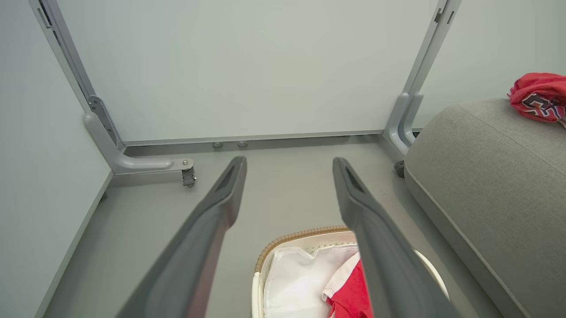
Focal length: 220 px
### I need the actual distance from the basket near <301, 236> to the garment near <349, 296>, not the on-screen one.
a: 0.624 metres
b: 0.303 metres
c: 0.147 metres
c

### Q: distance between the spot at pixel <449, 190> and the spot at pixel <135, 279>?
a: 0.794 metres
b: 1.534 metres
a

### How far from the camera would you say the garment near <349, 296> is?
a: 0.844 metres
b: 0.413 metres
b

### Judge whether the spot at pixel <298, 108> lies more than 0.4 metres away from the camera.
a: Yes
b: No
a

### How far from the camera would you say the basket near <301, 236> is?
a: 0.447 metres
b: 0.256 metres
a

### camera to the spot at pixel <495, 129> distance pls
a: 0.706 metres
b: 1.125 metres
c: 0.444 metres
d: 0.279 metres
c

### Give the depth of the spot at pixel <80, 62> relative to the camera.
a: 1.685 metres
b: 0.809 metres
c: 1.167 metres
d: 0.560 metres
d

